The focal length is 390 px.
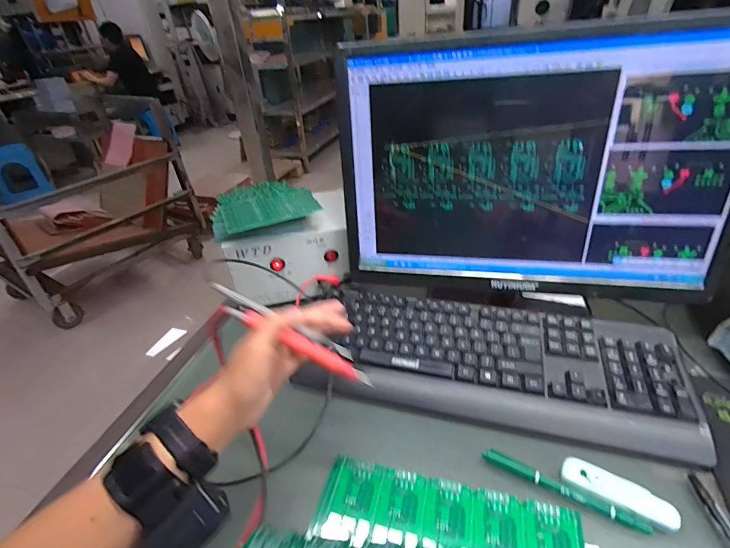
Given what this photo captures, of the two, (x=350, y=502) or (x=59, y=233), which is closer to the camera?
(x=350, y=502)

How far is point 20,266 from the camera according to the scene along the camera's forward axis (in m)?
1.667

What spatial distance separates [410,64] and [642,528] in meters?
0.489

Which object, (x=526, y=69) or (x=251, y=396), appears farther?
(x=526, y=69)

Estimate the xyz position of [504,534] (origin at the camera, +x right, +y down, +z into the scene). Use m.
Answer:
(0.117, 0.219, 0.323)

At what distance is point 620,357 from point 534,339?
0.295 ft

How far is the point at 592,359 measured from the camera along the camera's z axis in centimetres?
43.9

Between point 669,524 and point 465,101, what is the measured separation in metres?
0.916

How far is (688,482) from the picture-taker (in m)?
0.348

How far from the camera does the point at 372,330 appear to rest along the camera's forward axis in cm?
49.9

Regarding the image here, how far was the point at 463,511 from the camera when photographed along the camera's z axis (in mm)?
342

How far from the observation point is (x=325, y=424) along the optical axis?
0.426 m

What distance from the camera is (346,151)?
1.567 feet

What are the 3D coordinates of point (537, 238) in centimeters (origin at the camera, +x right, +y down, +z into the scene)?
(38.5, -8.0, 86.1)

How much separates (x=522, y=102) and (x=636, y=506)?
901 mm

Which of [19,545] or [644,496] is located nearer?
[19,545]

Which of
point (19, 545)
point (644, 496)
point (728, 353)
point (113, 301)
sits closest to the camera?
point (19, 545)

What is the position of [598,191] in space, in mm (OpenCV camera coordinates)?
(261, -92, 430)

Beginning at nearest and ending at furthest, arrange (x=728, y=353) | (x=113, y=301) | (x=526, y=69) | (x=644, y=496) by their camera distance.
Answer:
(x=644, y=496), (x=526, y=69), (x=728, y=353), (x=113, y=301)

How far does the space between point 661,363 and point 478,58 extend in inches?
15.40

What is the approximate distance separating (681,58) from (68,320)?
2205 mm

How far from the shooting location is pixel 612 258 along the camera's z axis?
45.8 centimetres

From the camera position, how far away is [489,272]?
502mm
